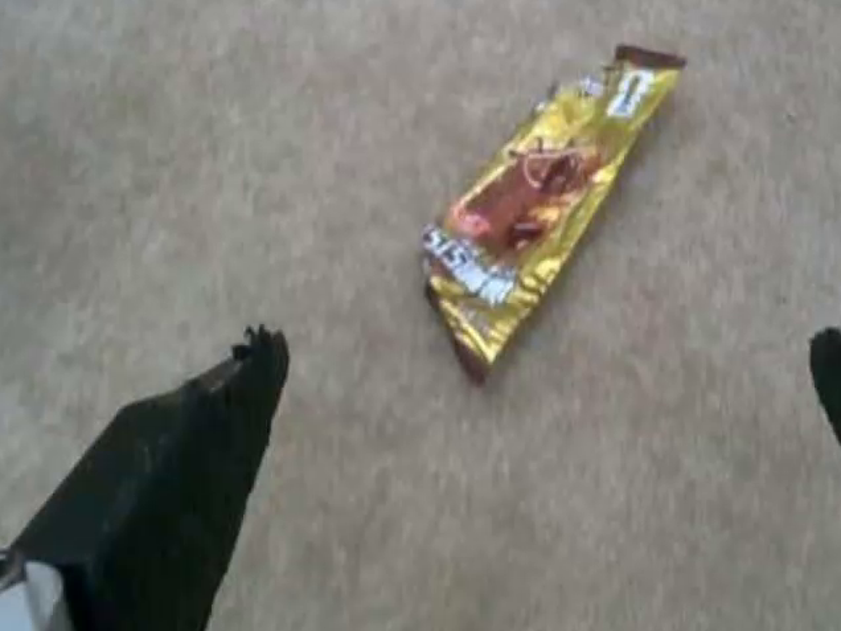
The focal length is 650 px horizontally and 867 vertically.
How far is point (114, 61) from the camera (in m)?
0.415
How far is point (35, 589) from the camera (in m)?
0.068
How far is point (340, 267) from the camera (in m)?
0.352
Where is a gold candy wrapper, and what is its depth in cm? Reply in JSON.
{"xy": [495, 252], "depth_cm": 34.4}
